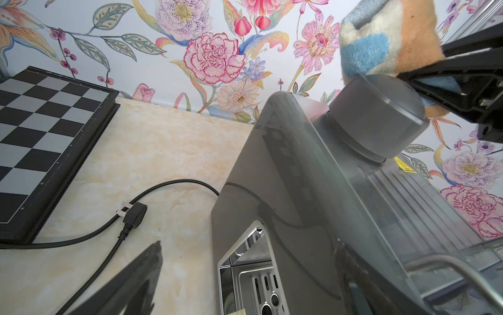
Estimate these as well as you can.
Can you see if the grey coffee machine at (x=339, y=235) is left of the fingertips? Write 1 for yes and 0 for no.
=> 0
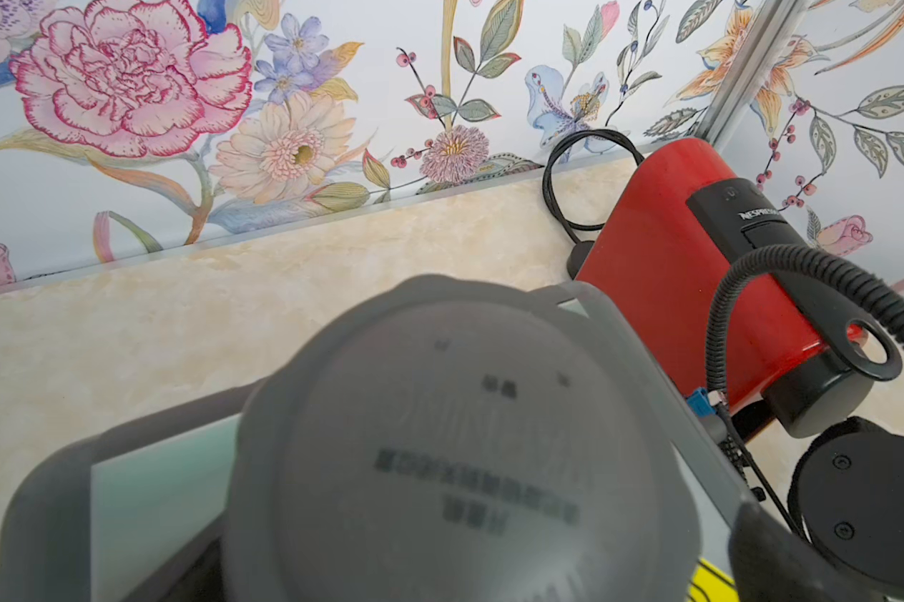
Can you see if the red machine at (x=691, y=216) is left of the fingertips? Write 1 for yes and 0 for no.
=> 0
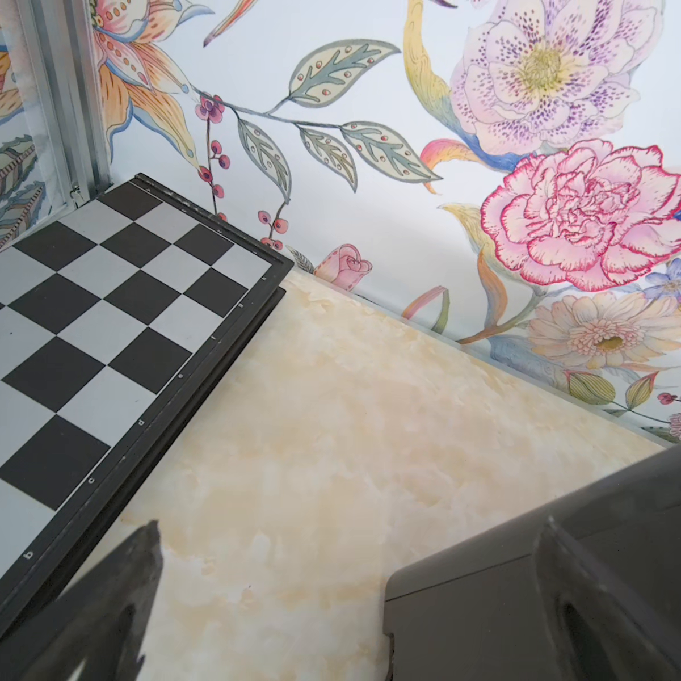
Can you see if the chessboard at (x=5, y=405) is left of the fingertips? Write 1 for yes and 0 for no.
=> 1
